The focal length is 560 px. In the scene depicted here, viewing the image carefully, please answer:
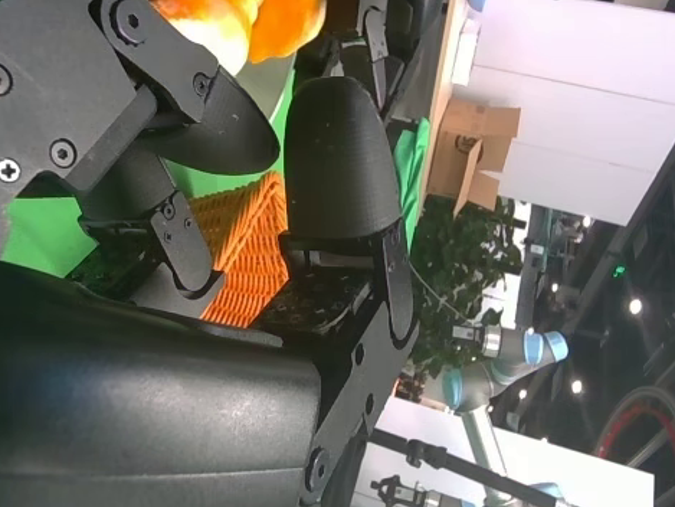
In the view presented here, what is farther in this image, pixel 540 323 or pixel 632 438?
pixel 540 323

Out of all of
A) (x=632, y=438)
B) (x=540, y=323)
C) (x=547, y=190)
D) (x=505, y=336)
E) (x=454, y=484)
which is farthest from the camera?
(x=540, y=323)

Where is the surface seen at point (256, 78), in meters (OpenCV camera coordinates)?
(-0.056, -0.120, 0.380)

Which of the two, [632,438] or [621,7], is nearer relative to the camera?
[621,7]

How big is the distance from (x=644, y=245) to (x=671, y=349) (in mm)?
1013

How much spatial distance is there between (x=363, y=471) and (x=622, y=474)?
3.194 ft

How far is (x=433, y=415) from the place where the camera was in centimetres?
205.8

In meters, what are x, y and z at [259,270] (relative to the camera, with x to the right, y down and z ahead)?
(-0.072, 0.015, 0.514)

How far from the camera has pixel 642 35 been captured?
6.928 ft

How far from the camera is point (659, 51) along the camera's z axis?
2135mm

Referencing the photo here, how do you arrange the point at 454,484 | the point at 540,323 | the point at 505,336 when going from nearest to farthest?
the point at 505,336
the point at 454,484
the point at 540,323

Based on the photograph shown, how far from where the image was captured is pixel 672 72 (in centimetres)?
217.4

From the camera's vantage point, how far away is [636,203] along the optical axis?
2606 millimetres

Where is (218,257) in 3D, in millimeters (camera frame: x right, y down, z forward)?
(-77, 2, 361)

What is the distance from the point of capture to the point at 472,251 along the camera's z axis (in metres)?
4.398

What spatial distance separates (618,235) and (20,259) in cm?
539.9

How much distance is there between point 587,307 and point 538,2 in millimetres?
3963

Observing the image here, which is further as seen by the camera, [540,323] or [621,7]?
[540,323]

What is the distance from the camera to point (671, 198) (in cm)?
468.4

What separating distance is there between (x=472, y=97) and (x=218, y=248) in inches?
90.51

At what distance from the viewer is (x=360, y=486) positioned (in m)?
1.519

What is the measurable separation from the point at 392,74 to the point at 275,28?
89 mm

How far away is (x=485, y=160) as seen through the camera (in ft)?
8.103
